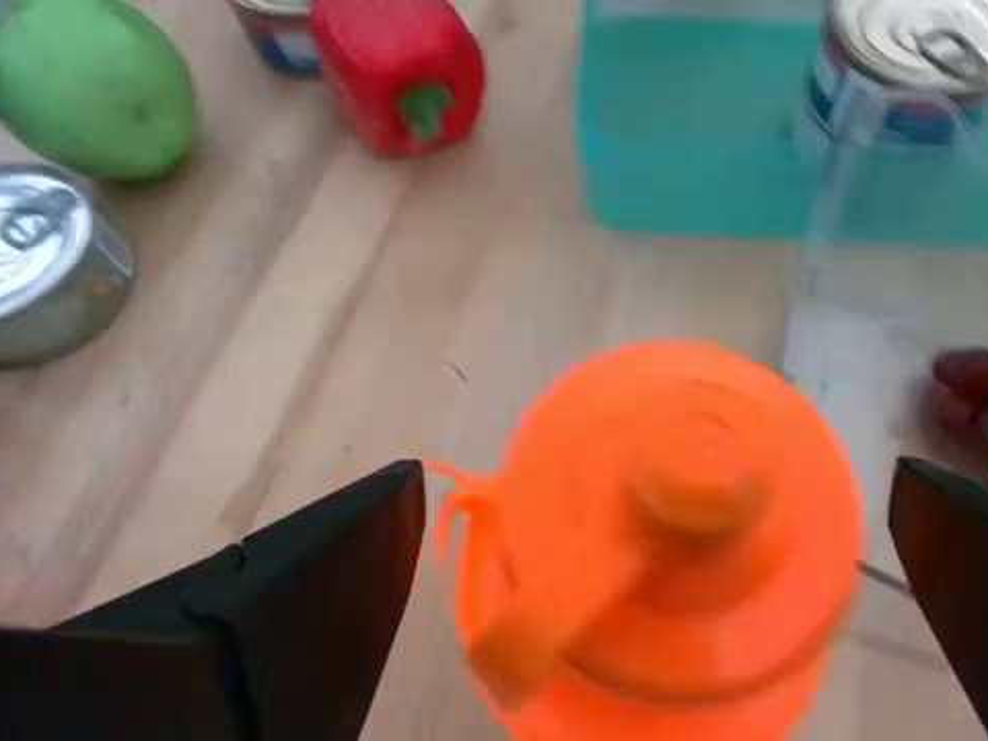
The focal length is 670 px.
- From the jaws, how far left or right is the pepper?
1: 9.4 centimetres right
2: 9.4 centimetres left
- 2
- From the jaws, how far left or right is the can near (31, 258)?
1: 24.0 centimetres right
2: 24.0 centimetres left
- 2
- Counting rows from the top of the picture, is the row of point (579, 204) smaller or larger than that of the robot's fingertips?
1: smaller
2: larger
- 1
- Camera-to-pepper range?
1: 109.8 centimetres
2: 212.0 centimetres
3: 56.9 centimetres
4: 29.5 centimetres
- 4
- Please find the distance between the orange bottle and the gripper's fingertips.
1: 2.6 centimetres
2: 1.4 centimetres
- 1
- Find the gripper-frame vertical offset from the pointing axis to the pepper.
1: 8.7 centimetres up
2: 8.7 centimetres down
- 1
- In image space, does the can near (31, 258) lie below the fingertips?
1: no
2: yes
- 1
